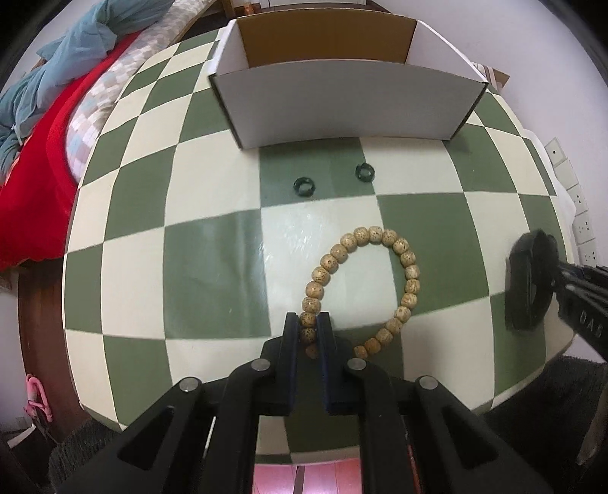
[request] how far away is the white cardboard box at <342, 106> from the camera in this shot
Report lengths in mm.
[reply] About 128 mm
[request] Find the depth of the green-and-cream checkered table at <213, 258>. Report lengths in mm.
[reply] About 143 mm
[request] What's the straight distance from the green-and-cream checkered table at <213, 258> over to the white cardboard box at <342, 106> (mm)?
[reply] About 131 mm
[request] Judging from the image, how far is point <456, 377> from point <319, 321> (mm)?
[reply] About 108 mm
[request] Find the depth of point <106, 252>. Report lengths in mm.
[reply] About 149 mm
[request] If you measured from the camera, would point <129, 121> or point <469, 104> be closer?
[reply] Point <469, 104>
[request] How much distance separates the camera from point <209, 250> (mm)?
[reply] About 145 mm
